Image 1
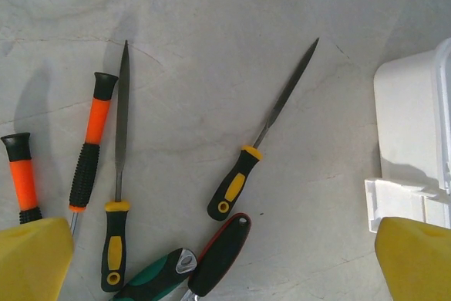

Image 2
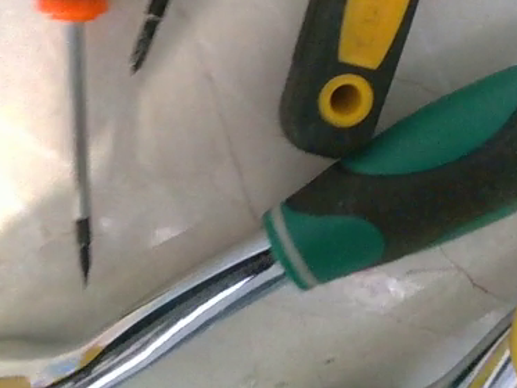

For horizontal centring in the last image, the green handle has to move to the left.
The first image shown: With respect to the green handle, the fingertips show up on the right side of the frame.
